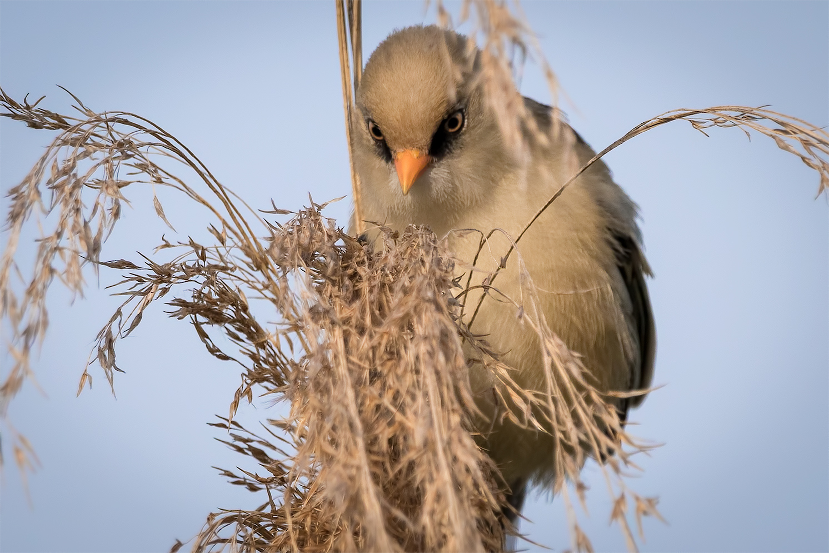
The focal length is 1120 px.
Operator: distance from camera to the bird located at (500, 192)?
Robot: approx. 18 centimetres
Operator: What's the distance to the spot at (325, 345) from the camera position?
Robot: approx. 13 centimetres
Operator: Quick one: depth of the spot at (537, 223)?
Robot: approx. 18 centimetres
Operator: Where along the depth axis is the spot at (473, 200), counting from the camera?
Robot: approx. 18 centimetres
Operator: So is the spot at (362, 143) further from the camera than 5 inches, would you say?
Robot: yep
